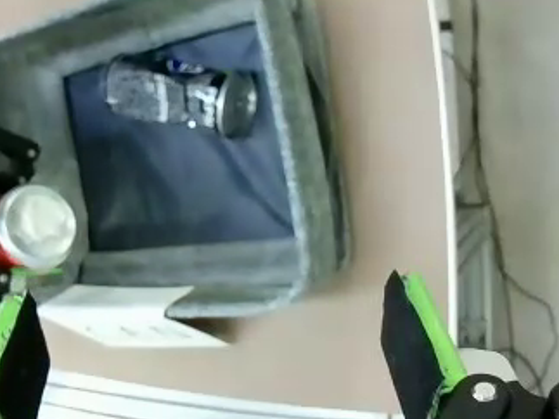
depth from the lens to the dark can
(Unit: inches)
18.3 inches.

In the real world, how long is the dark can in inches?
4.6 inches.

